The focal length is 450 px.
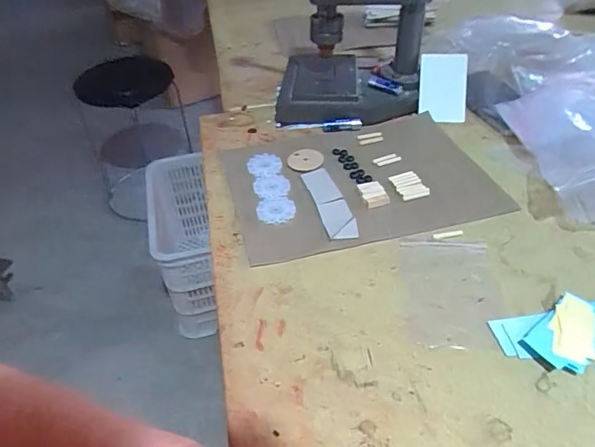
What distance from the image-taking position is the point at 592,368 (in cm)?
32.4

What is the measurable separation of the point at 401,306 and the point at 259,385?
0.442 feet

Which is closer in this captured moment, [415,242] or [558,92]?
[415,242]

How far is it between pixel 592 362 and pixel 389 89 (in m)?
0.414

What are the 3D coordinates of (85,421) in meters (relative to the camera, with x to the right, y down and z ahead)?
(-0.124, 0.115, 0.265)

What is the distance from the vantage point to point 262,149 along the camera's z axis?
0.558 m

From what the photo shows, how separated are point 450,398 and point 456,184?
0.255m

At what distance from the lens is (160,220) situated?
1445mm

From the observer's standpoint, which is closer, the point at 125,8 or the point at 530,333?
the point at 530,333

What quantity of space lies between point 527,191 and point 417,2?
0.910ft

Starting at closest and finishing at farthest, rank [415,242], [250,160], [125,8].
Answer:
[415,242] < [250,160] < [125,8]

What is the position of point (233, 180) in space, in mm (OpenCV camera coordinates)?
(-73, -49, 514)

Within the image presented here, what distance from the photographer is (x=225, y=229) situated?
0.455m

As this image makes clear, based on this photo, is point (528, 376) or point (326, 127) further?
point (326, 127)

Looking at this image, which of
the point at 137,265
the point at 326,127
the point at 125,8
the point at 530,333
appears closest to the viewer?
the point at 530,333

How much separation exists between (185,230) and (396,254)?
1146 millimetres

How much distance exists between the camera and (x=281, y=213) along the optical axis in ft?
1.533

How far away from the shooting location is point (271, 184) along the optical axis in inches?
19.79

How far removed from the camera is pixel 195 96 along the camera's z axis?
2134mm

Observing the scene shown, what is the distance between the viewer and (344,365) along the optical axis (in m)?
0.337

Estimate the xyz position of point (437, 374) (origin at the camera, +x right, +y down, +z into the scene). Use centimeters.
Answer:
(10.2, 10.9, 33.0)

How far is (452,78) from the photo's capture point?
60.4 centimetres

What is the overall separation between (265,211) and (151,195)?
3.340ft
